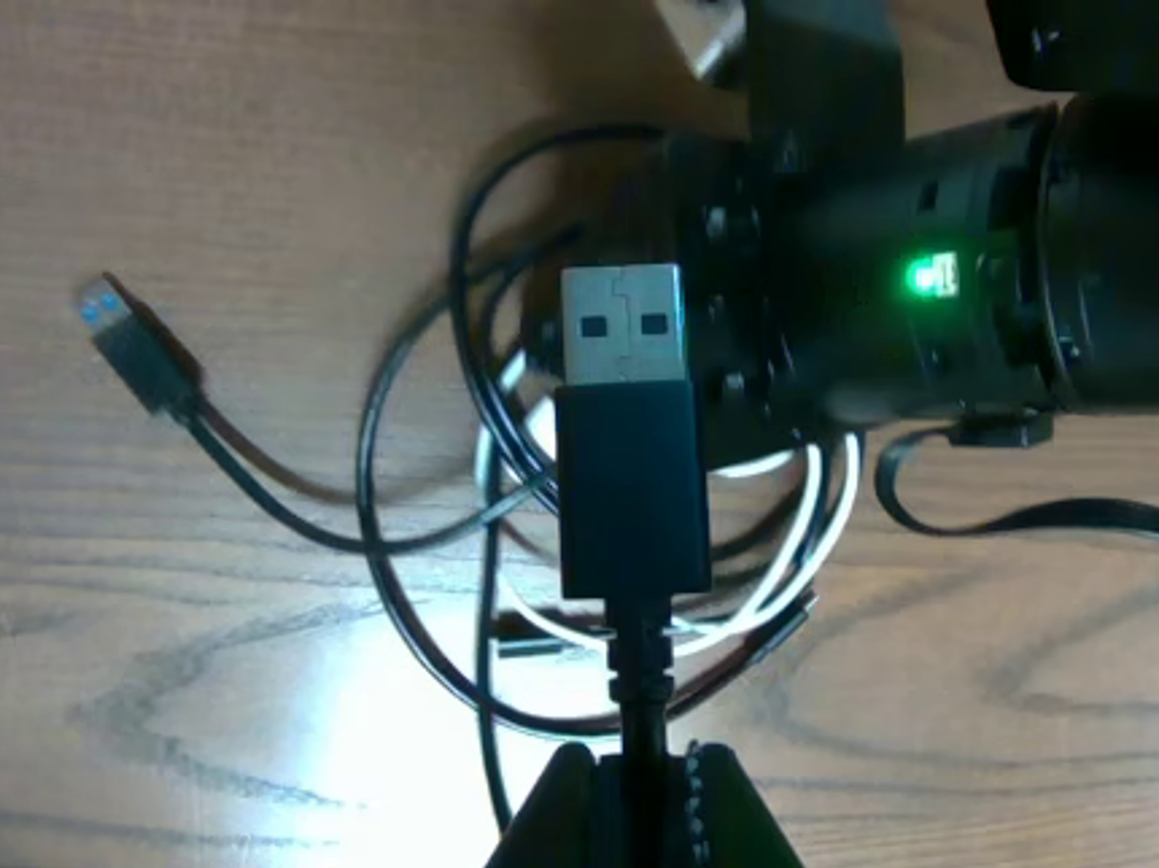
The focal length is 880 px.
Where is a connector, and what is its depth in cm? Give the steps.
Pixel: (160, 373)
Opposite edges: (86, 287), (190, 407)
Span in the image = √((190 - 86)² + (407 - 287)²) = 159 px
Actual span ≈ 4.3 cm
Distance from the camera = focal length · actual span / span in the image = 880 · 4.3 / 159 = 23.8 cm
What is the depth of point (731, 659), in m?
0.308
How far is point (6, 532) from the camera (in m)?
0.255
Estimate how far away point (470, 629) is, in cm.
28.8
